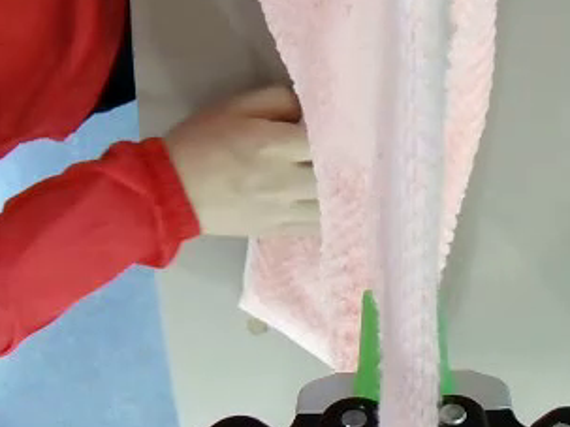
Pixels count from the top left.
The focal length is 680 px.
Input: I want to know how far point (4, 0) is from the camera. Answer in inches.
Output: Point (4, 0) sits about 17.4 in away.
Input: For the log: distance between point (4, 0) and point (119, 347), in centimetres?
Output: The distance is about 165.2 cm.
